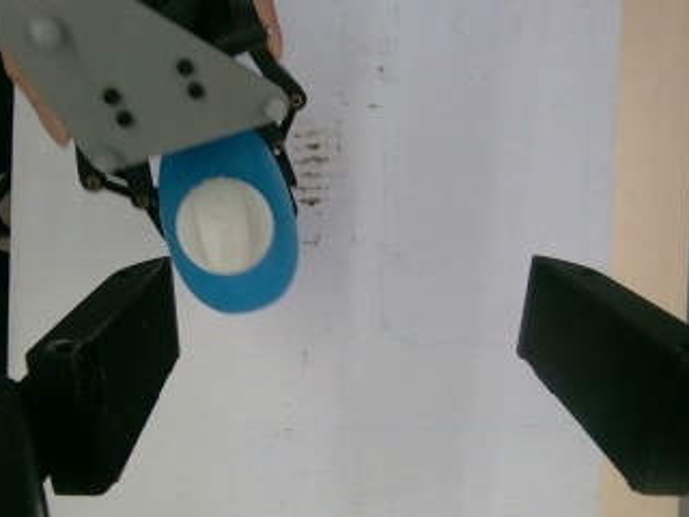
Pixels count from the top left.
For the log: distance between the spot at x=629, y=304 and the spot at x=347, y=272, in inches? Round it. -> Close to 12 in.
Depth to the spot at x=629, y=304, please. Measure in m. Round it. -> About 0.08 m from the camera.
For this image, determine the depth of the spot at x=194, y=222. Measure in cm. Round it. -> Looks like 16 cm.
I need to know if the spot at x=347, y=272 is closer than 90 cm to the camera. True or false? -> true
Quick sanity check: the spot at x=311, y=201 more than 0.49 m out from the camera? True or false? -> false
